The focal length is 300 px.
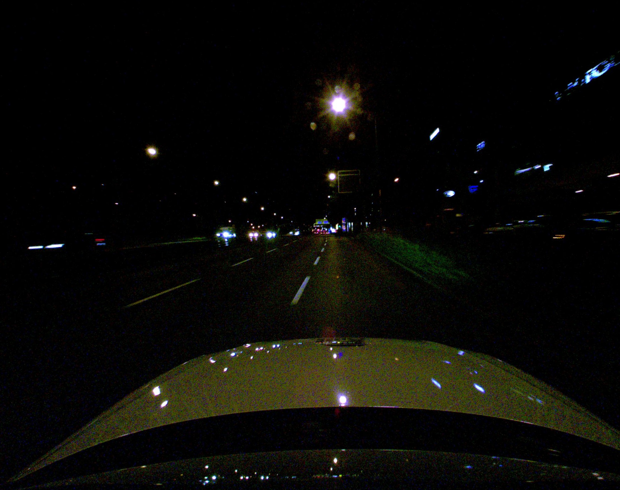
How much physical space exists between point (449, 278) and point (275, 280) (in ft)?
15.1

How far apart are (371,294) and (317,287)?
148cm

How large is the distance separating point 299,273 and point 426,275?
3.93 m

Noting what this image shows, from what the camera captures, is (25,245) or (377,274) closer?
(377,274)

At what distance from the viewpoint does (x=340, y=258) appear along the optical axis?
46.6 feet

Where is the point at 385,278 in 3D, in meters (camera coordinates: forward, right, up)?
(8.48, 2.14, -0.95)

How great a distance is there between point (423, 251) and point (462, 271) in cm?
353

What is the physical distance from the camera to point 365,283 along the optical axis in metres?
7.87

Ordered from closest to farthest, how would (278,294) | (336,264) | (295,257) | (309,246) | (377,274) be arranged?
(278,294)
(377,274)
(336,264)
(295,257)
(309,246)

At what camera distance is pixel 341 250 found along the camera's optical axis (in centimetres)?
1844

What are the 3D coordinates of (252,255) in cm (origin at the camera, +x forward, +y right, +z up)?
(1618, -299, -54)

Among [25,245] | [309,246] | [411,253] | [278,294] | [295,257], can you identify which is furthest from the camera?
[25,245]

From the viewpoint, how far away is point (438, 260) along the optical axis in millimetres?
8163

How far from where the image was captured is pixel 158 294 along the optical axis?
7.27 m

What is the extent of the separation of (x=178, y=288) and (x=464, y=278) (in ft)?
22.3

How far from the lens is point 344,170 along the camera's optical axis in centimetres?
3214

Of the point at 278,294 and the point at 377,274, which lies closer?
the point at 278,294

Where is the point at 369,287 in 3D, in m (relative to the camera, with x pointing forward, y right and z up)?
(7.41, 1.47, -1.03)

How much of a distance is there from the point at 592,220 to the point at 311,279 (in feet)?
38.2

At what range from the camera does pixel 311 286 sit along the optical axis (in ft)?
25.4

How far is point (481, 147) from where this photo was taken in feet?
20.2

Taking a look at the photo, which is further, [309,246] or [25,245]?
[25,245]

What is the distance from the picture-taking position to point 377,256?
571 inches
